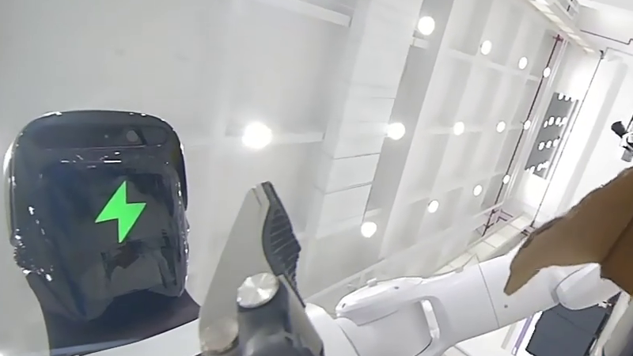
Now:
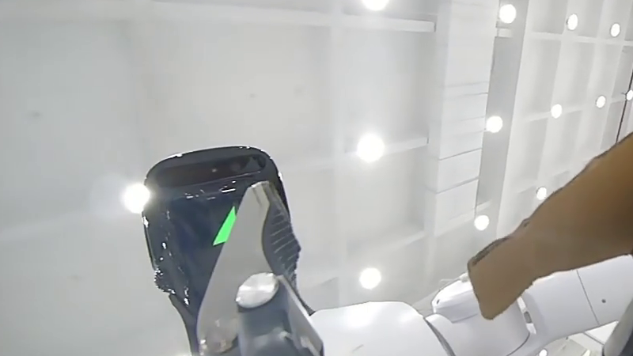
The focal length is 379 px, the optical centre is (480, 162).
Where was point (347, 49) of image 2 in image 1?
[245, 24]
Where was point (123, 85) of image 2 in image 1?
out of view
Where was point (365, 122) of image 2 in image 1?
[255, 105]
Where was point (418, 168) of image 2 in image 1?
[306, 165]
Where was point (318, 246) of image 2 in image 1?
hidden
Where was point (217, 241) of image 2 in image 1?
[102, 218]
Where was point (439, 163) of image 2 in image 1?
[331, 163]
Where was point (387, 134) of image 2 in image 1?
[279, 123]
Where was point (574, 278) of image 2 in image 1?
[480, 283]
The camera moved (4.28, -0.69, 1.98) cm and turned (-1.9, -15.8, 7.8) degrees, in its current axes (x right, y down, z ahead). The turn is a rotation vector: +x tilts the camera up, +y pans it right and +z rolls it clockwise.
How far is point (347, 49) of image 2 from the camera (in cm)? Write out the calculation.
In image 1: (245, 24)
Lens distortion: small
Corrected for the turn = (245, 24) rotated by (1.9, 15.8, -7.8) degrees = (355, 50)
Disparity in x = 355 - 347 = 8 px, too small to triangulate
Depth by eye ≈ 366.9 cm
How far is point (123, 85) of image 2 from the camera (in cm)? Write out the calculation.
In image 1: out of view, so can't triangulate
Depth by eye ≈ 258.0 cm
